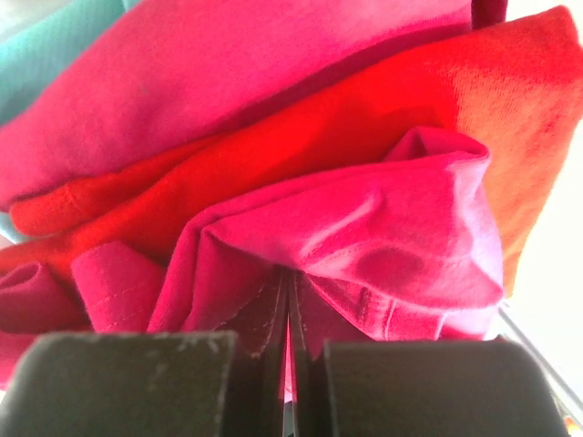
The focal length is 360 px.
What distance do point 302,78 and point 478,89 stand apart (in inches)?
2.02

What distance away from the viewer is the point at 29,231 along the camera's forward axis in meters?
0.123

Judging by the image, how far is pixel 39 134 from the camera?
0.106 m

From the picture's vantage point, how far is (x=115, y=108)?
0.100 metres

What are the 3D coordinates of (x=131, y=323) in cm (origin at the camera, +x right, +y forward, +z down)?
(-5.1, 11.3, 3.2)

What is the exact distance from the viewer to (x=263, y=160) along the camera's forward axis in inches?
4.13

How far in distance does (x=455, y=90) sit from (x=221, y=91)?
0.067 metres

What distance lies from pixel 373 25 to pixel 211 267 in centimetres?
8.2

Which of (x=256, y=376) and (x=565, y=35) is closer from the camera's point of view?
(x=256, y=376)

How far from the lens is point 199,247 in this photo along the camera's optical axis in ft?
0.353

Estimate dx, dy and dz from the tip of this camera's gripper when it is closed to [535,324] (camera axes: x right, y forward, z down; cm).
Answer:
(33.7, 33.8, 12.3)

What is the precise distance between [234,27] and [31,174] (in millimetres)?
80

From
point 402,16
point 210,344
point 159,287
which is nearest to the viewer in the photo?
point 210,344

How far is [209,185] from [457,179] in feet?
0.234

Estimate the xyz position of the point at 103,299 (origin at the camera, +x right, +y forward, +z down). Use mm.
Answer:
(-61, 113, 25)

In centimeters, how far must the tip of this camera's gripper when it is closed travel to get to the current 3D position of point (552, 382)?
54.8

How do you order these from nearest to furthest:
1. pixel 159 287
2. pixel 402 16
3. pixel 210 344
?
pixel 210 344, pixel 402 16, pixel 159 287

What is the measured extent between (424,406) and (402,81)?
92 mm

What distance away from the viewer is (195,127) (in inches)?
4.15

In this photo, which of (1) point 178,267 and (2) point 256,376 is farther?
(1) point 178,267

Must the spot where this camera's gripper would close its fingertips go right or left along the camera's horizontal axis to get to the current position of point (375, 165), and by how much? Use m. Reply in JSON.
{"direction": "right", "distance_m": 0.025}

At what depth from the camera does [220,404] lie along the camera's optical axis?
0.031m

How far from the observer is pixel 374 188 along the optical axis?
0.099 meters

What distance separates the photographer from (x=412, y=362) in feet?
0.105

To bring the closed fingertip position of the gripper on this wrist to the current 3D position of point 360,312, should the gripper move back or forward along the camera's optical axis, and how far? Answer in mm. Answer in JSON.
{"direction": "back", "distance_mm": 26}

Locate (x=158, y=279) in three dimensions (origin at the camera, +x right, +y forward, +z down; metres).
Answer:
(-0.045, 0.119, 0.019)
